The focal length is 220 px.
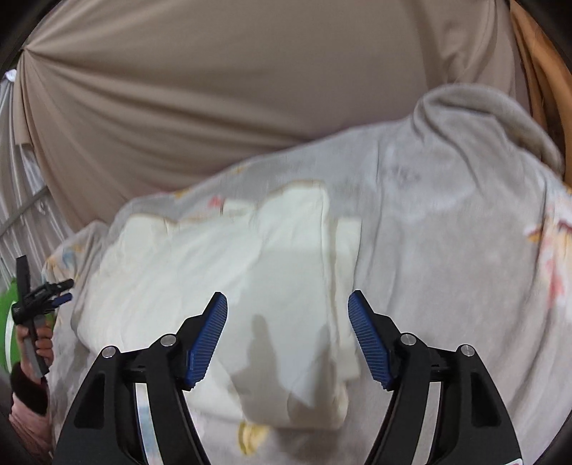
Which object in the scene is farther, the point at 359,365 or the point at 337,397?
the point at 359,365

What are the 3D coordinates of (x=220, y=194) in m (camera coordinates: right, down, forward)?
(-0.145, -0.093, 0.446)

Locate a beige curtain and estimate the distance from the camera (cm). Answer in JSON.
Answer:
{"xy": [232, 89], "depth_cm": 38.5}

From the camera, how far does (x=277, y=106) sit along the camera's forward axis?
0.42 meters

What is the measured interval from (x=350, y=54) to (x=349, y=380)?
51.4 cm

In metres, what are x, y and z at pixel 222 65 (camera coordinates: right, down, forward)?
(-0.138, -0.354, 0.337)

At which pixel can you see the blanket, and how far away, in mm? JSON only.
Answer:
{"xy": [447, 215], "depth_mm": 226}

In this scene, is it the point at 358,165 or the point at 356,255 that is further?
the point at 358,165

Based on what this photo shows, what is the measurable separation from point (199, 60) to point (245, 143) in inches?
9.44

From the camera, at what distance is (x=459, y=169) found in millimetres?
249

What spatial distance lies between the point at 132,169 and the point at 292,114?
20.29 inches

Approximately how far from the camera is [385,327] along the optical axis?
8.1 cm

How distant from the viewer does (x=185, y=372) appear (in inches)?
2.37

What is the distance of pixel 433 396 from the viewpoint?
0.11 meters

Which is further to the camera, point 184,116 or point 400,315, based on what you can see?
point 184,116

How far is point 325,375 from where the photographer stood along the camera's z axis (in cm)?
14.1

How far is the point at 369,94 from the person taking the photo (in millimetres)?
381

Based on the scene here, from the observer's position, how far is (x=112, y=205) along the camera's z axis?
0.65 m

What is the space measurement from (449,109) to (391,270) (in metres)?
0.32
